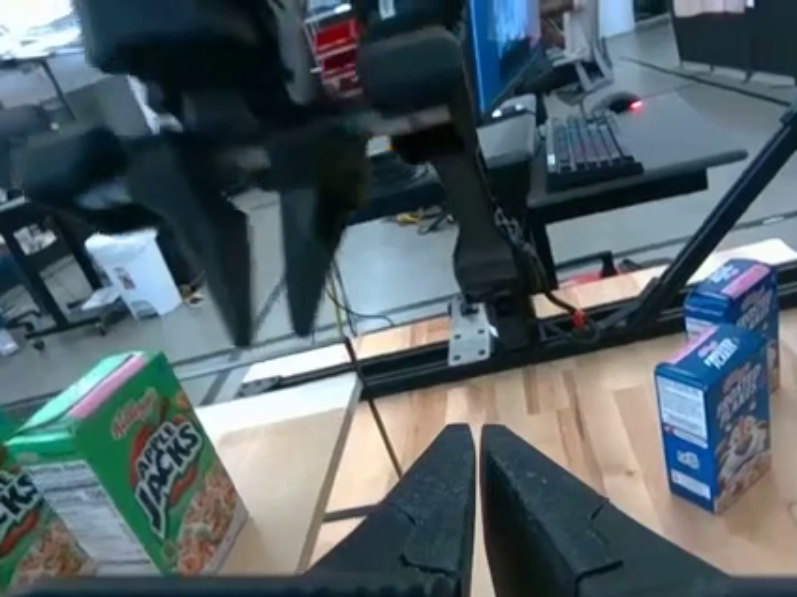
[request] The blue box at <713, 393> or the green cereal box at <111, 449>: which one is nearer the camera?
[reply] Comparing how far the blue box at <713, 393> and the green cereal box at <111, 449> are from the camera, the nearer is the green cereal box.
[request] How wide should I open the fingers to get around the blue box at <713, 393> in mm?
[reply] Edge to edge, the blue box at <713, 393> spans 83 millimeters.
[request] Along whichever side is longest, how long is the blue box at <713, 393> in mm?
[reply] The span of the blue box at <713, 393> along its longest direction is 136 millimeters.
